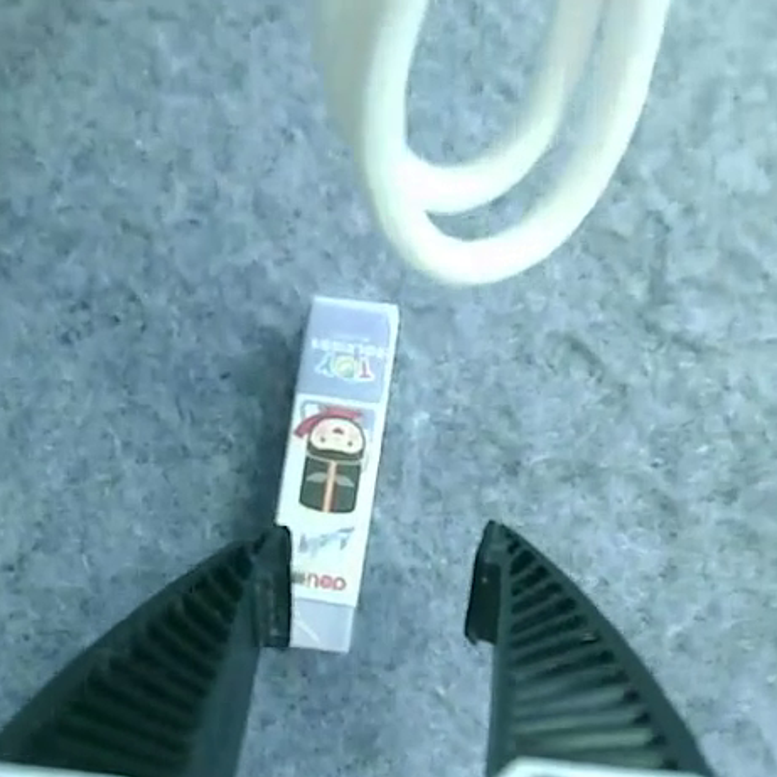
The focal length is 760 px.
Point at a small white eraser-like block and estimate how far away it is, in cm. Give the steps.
Location: (351, 336)
Opposite edges: (305, 648), (355, 301)
Apparent size = √((355 − 305)² + (648 − 301)²) = 351 px
Physical size ≈ 5.9 cm
Depth = focal length × physical size / apparent size = 760 × 5.9 / 351 = 12.8 cm
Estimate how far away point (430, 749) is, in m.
0.141
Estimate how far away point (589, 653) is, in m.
0.095
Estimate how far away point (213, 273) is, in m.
0.146
